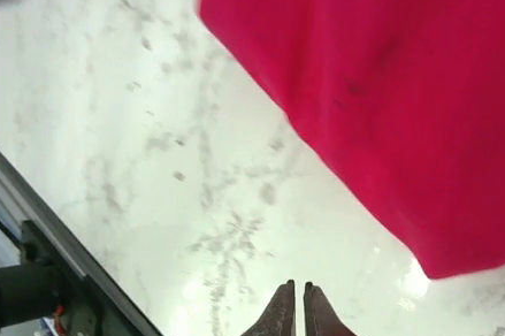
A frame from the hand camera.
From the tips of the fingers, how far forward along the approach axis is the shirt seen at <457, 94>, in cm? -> 5.8 cm.
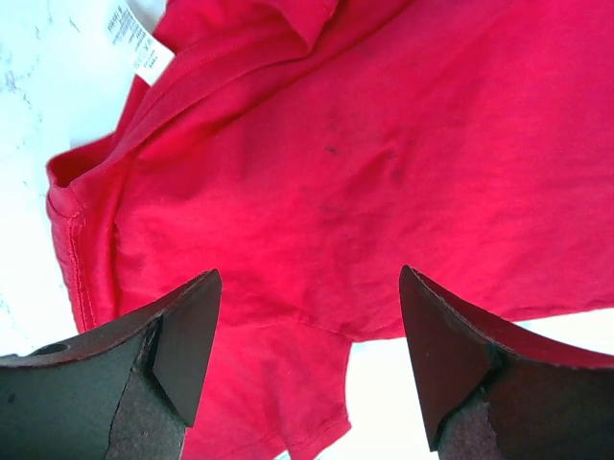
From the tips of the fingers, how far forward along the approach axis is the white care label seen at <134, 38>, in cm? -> 14.4 cm.
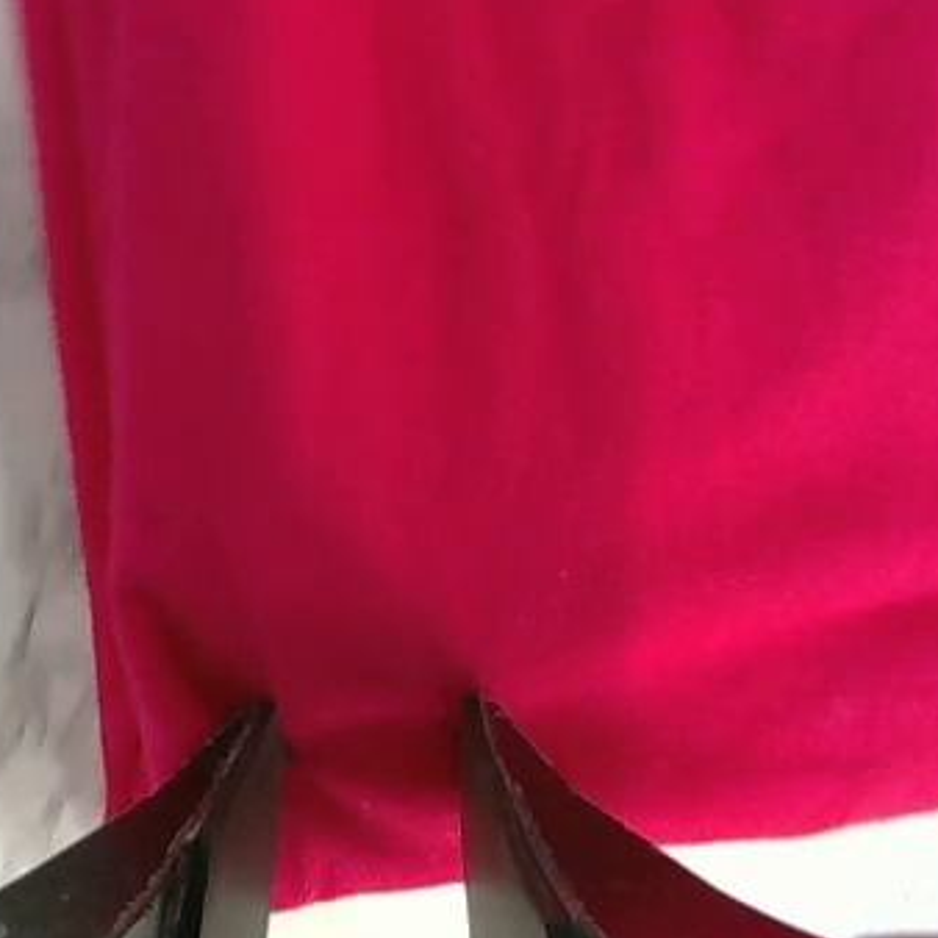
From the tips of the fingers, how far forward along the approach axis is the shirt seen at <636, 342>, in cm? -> 3.2 cm.
